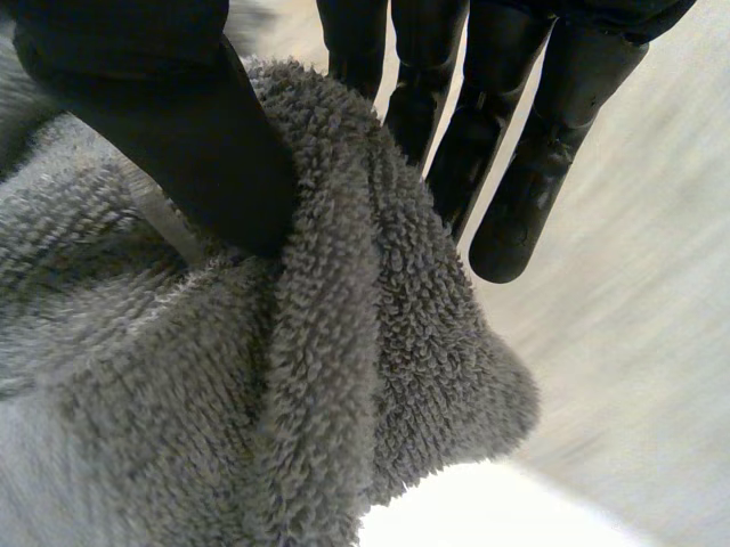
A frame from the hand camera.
<question>How far back is the point at [597, 466] relative to the point at [467, 531], as seen by the camera?</question>
<answer>0.133 meters</answer>
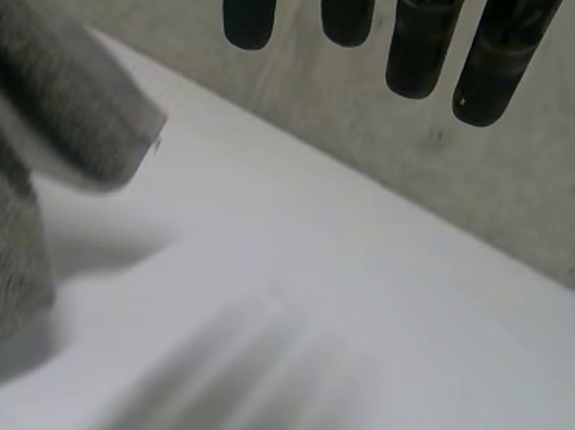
<question>How far back is the point at [207, 182] relative to the point at [210, 316], as seen by the camera?</question>
<answer>0.162 meters</answer>
